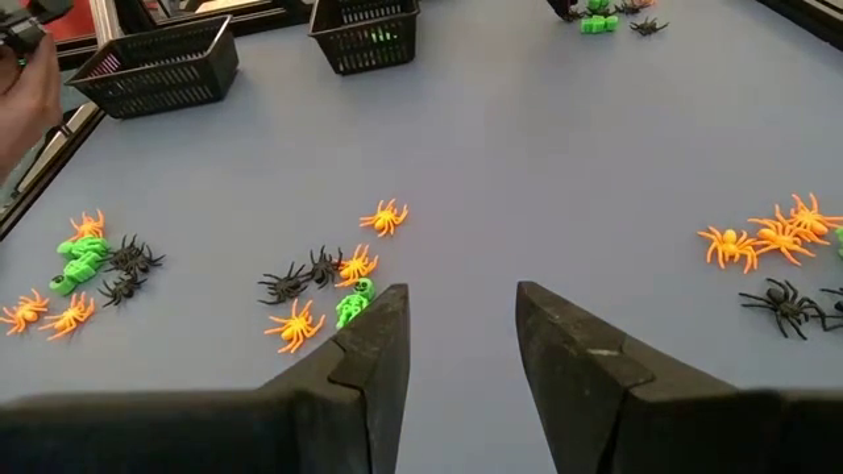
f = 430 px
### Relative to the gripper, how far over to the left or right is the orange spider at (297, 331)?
8.2 centimetres left to line up with the orange spider at (297, 331).

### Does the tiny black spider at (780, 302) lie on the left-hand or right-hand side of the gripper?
The answer is right.

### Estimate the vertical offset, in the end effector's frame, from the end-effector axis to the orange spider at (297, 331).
For the arm to point straight at the orange spider at (297, 331), its up/down shift in the gripper's own frame is 8.2 centimetres down.

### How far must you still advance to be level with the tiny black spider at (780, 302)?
About 9.5 centimetres, forward only.

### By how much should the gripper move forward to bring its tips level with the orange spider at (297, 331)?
11.6 centimetres ahead.

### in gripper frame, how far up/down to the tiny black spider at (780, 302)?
The gripper's vertical error to the tiny black spider at (780, 302), expressed in its own frame, is 5.1 centimetres down.

